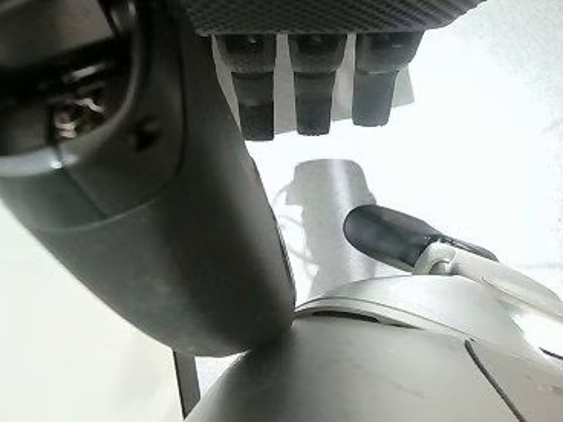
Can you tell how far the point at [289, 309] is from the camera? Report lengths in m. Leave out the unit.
0.100
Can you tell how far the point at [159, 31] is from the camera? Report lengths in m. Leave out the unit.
0.051
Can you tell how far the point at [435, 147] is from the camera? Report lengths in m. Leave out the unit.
0.602
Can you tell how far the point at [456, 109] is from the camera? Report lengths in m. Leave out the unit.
0.595
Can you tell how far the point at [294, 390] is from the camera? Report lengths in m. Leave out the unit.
0.080
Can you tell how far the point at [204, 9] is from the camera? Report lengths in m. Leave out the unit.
0.072
